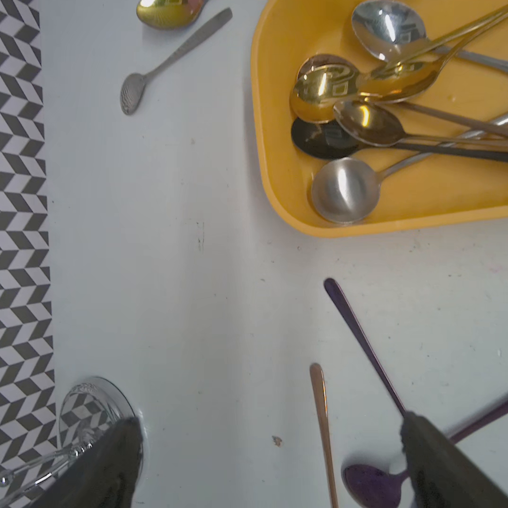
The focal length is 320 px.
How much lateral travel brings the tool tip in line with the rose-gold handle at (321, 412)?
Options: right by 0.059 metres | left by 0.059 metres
right by 0.059 metres
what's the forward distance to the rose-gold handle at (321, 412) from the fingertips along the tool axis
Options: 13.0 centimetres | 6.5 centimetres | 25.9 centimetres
13.0 centimetres
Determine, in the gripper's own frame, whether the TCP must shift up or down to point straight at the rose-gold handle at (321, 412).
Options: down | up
down
